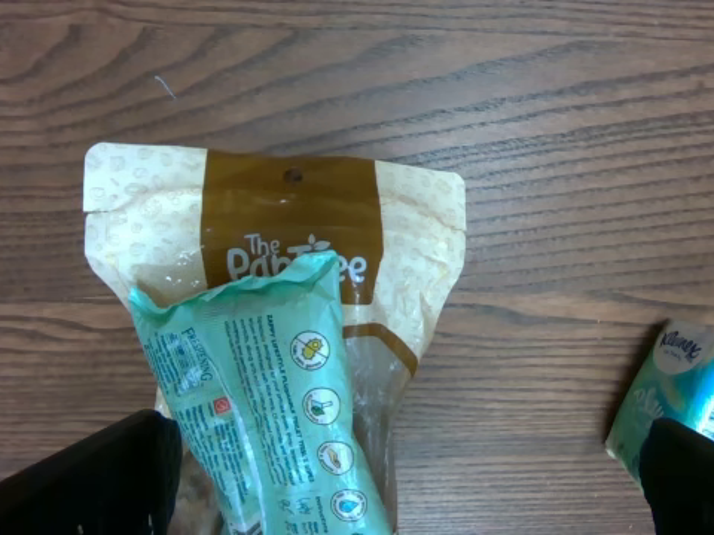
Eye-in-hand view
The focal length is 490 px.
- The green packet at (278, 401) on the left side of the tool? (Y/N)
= Y
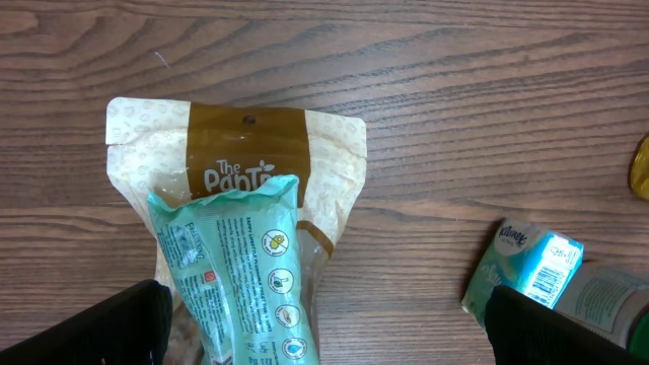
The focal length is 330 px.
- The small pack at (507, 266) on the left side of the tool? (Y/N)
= N
